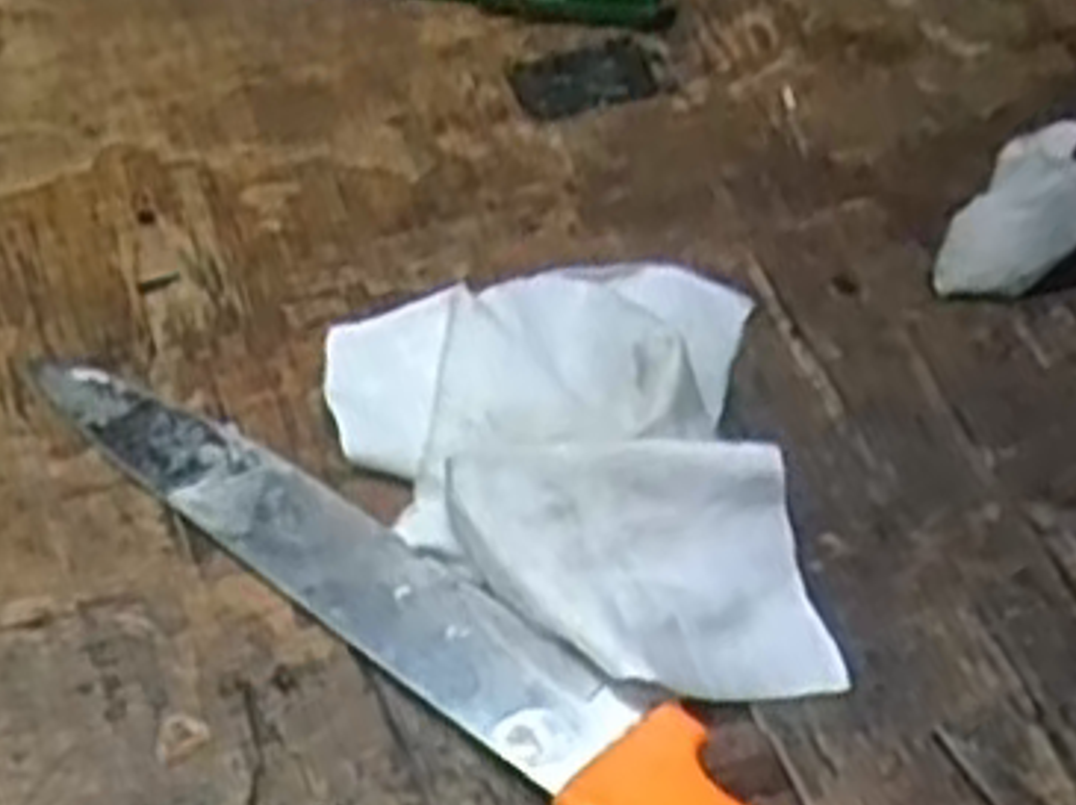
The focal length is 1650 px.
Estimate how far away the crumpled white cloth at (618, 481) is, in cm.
40.5
